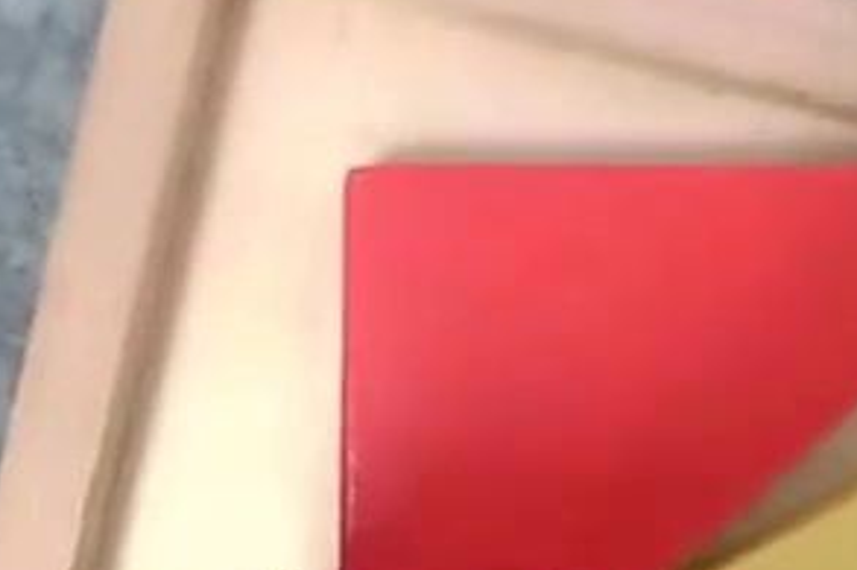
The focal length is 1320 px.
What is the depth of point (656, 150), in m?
0.129
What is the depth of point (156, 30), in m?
0.127
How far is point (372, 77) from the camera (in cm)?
13.0
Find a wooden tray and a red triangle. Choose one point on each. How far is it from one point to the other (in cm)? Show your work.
Wooden tray: at (311, 19), depth ≈ 13.1 cm
Red triangle: at (598, 355), depth ≈ 12.5 cm
Gap across the image ≈ 4.3 cm
Depth gap = 13.1 - 12.5 = 0.6 cm
Total distance = √(gap across the image² + depth gap²) = √(4.3² + 0.6²) = 4.3 cm
